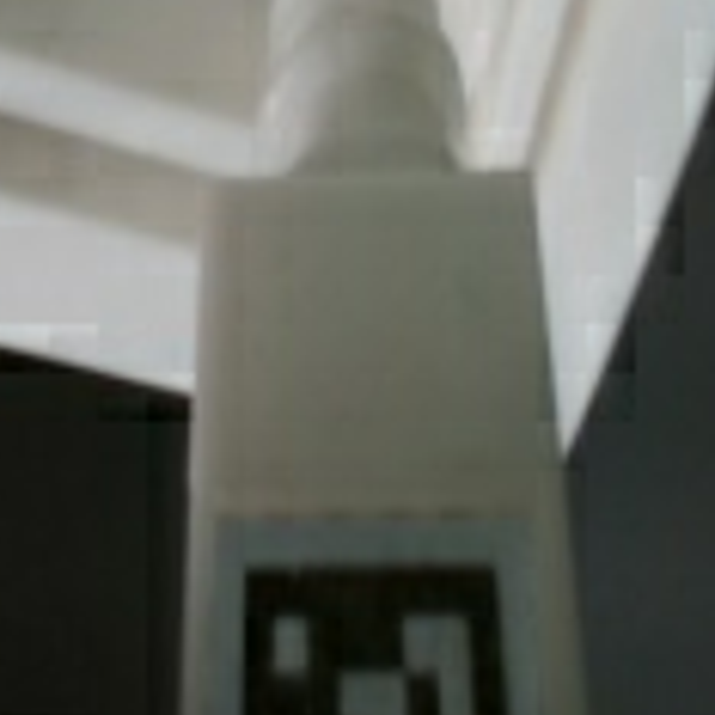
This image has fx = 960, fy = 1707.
### Report the depth value at the spot at column 100, row 443. [cm] Round it.
It's 22 centimeters away.

### Report the depth value at the spot at column 94, row 638. [cm] Round it.
It's 25 centimeters away.

### Report the depth value at the spot at column 125, row 620. [cm] Round it.
It's 25 centimeters away.

### Report the depth value at the spot at column 559, row 241. [cm] Round it.
It's 16 centimeters away.

### Report the depth value at the spot at column 174, row 601. [cm] Round it.
It's 24 centimeters away.

### Report the depth value at the spot at column 137, row 571. [cm] Round it.
It's 24 centimeters away.

### Work out how far the spot at column 687, row 3 is from the camera's viewpoint. [cm] Round it.
I'd estimate 15 centimeters.

### The spot at column 94, row 638 is how far from the spot at column 687, row 3? [cm] Round it.
17 centimeters

